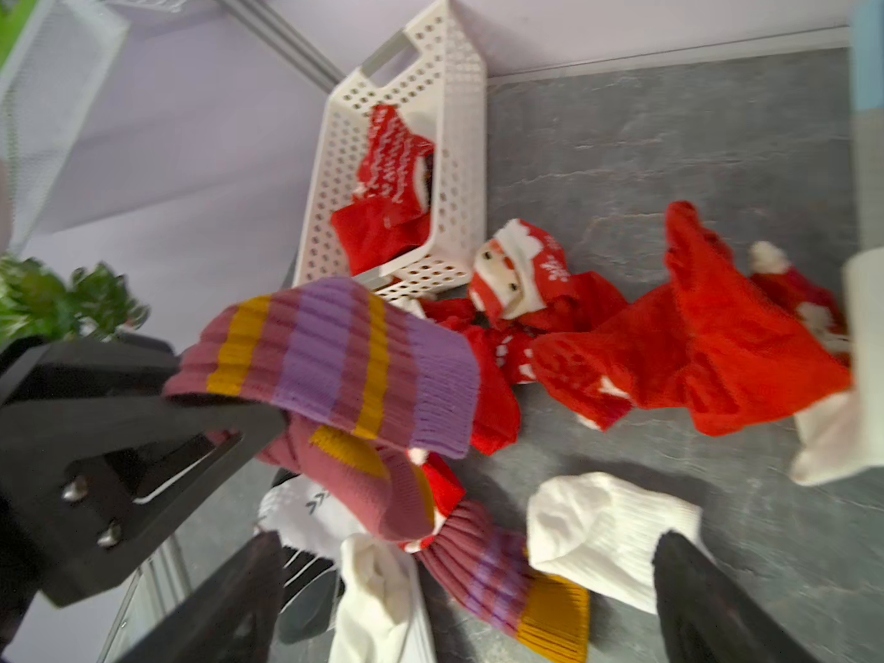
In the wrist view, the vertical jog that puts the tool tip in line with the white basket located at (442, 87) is 3.5in up.
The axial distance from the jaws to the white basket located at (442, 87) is 15.1in.
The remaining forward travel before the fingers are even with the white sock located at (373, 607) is 5.0in.
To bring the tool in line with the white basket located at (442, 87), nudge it left.
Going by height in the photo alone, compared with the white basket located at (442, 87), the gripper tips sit lower.
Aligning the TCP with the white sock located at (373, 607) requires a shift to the left.
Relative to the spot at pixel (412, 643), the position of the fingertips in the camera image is higher.
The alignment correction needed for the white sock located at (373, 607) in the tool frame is 2.6in left and 9.0in down.
